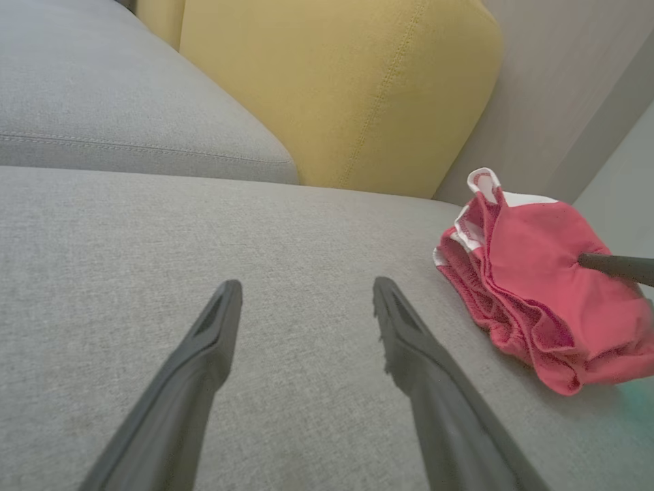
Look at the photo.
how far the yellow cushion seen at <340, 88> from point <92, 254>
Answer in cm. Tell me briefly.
Between the yellow cushion seen at <340, 88> and point <92, 254>, the distance is 51.7 cm.
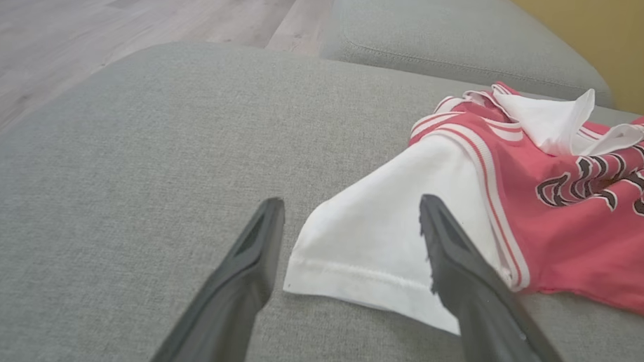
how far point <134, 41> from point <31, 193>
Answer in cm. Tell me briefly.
Between point <134, 41> and point <31, 193>, the distance is 127.9 cm.
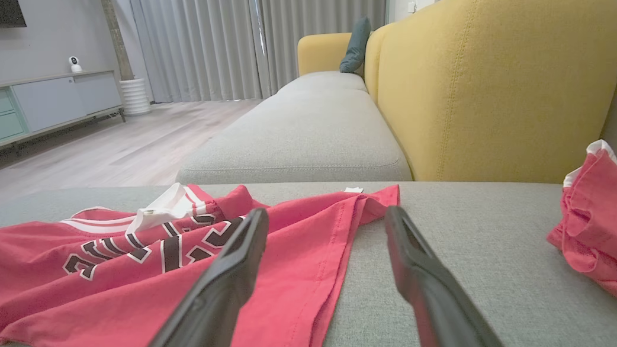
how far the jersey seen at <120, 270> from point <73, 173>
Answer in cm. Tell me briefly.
Between the jersey seen at <120, 270> and point <73, 173>, the distance is 187.6 cm.
